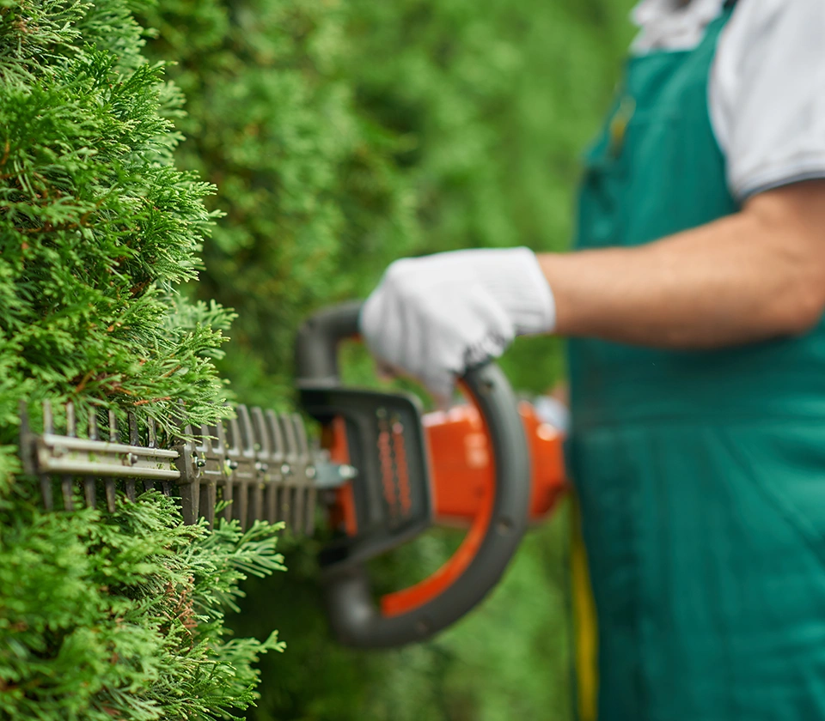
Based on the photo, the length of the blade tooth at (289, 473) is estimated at 0.074 m.
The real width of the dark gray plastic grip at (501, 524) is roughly 0.151 m.
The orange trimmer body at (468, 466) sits 0.909 m from the camera.
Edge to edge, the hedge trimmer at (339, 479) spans 0.232 m.
